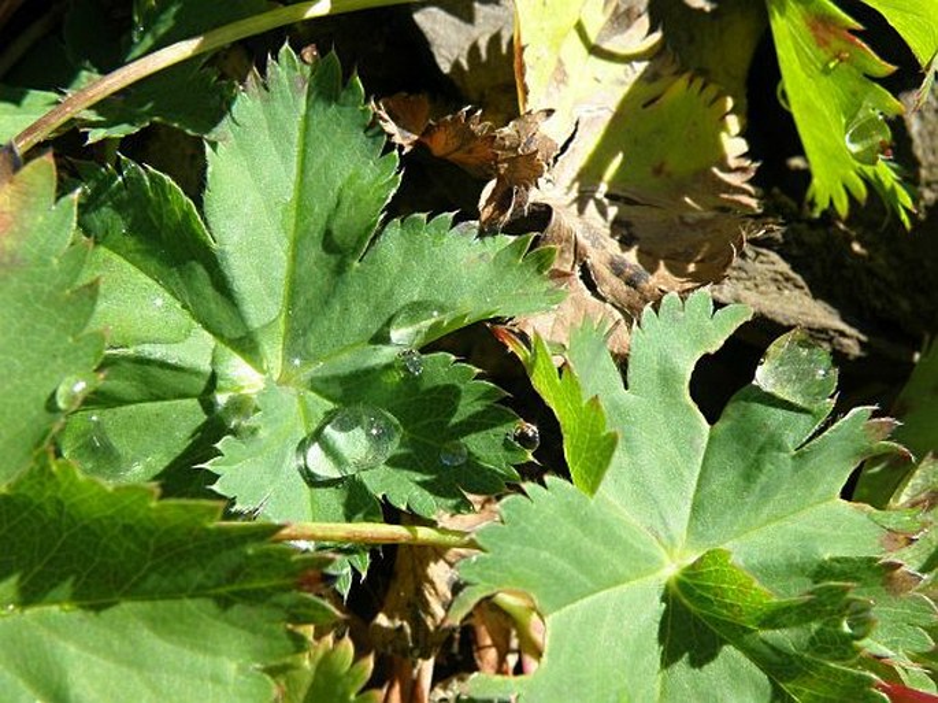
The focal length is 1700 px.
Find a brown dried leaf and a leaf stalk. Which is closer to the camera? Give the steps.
Brown dried leaf: at (423, 592), depth ≈ 16.0 cm
Leaf stalk: at (377, 533), depth ≈ 13.7 cm
Compare the depths: 13.7 < 16.0
Answer: leaf stalk
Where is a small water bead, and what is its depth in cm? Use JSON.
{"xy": [348, 444], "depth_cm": 14.1}
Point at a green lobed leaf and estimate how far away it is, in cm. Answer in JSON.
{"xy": [293, 315], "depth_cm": 14.6}
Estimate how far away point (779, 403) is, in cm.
14.8
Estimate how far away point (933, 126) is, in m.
0.191
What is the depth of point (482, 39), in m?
0.170
